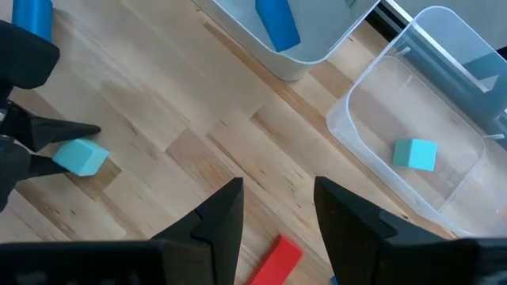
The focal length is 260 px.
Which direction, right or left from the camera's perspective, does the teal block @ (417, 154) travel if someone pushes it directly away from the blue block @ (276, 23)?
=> right
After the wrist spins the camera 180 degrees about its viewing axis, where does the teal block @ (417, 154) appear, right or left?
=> left
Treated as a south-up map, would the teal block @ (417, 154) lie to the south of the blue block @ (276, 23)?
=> no
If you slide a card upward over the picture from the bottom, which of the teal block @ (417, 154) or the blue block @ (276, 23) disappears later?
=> the blue block
